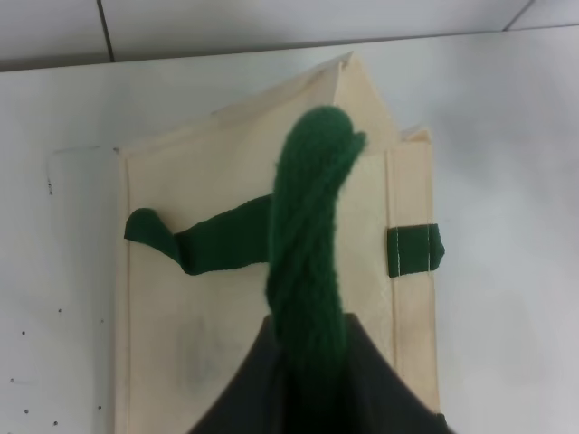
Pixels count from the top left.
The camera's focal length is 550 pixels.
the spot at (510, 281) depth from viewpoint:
0.537 meters
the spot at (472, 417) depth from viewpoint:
0.501 meters
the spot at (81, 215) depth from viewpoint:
0.469 meters
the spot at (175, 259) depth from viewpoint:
0.427 meters
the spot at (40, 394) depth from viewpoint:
0.434 meters
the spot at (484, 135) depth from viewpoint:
0.566 meters
